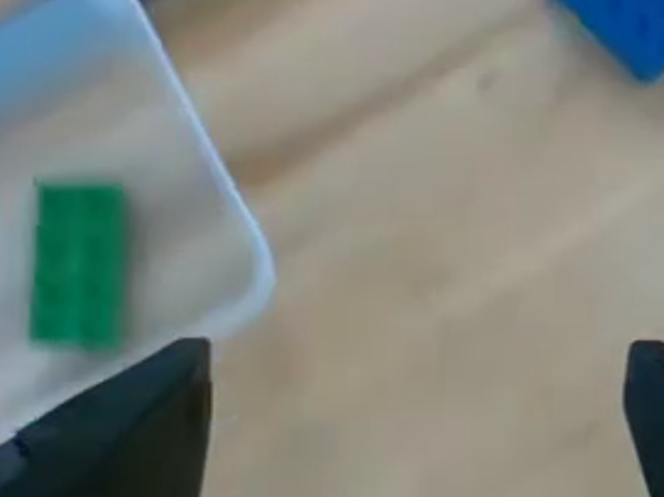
> Which of the green block @ x=82, y=209 or the blue block @ x=638, y=13 could be slid right, as the camera sees it, without getting any closer to the other?
The blue block.
> Printed on a clear overhead transparency and flipped over, which side of the green block @ x=82, y=209 would the blue block @ x=638, y=13 show up on, left or right?
Left.
> If your eyes travel up the frame, which of the blue block @ x=638, y=13 or the green block @ x=82, y=209 is the final one they meet?
The blue block.
